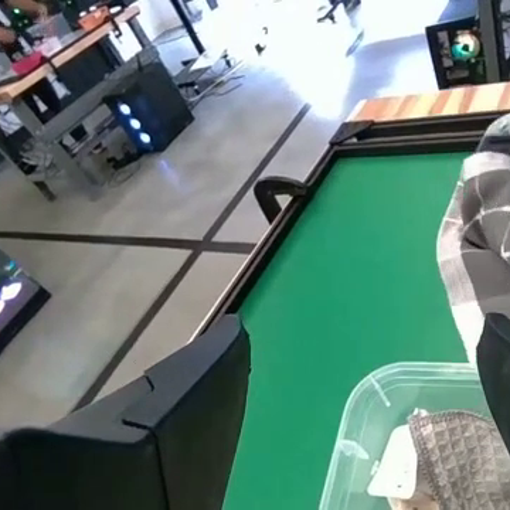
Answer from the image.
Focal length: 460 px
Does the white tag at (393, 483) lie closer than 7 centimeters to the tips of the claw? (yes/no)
No.

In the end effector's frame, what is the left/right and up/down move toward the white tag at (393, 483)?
Right by 2.7 centimeters, down by 13.6 centimeters.

